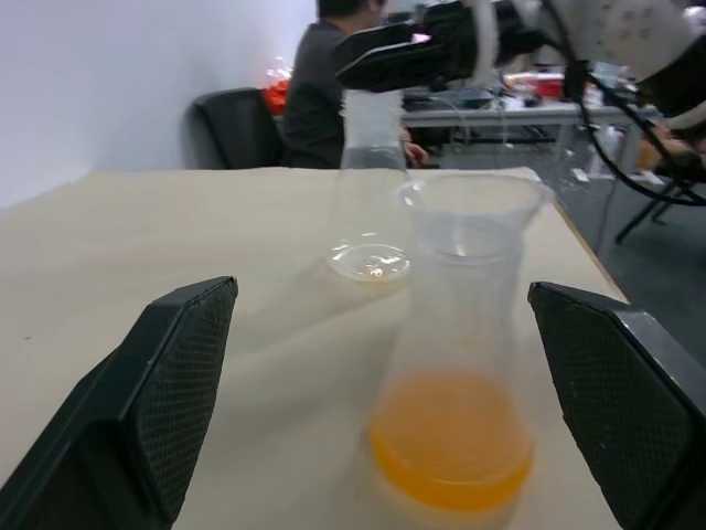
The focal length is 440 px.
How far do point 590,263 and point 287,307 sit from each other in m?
0.28

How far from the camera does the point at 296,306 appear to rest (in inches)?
14.02

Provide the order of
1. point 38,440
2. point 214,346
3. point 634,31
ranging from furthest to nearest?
point 634,31 → point 214,346 → point 38,440

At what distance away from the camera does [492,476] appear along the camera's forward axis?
0.660ft

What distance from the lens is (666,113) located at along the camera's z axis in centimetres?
31.1

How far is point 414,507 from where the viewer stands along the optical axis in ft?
0.66

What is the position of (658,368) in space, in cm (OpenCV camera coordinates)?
(4.4, 1.5, 6.2)

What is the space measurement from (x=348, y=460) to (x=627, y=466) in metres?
0.18

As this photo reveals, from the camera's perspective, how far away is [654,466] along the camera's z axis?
0.201 feet

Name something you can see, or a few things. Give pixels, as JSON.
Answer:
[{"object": "person", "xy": [330, 66]}, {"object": "bottle", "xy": [463, 363]}, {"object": "dark chair", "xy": [237, 127]}]

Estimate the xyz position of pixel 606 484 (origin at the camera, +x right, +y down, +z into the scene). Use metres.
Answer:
(0.042, 0.036, 0.072)

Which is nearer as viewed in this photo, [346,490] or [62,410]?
[62,410]

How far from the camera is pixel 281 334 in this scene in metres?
0.32

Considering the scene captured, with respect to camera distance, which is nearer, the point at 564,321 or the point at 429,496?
the point at 564,321

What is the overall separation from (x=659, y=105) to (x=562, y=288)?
304 mm

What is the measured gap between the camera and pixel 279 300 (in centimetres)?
36.4

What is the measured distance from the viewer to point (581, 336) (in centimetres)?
7.9

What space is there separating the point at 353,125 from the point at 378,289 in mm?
136
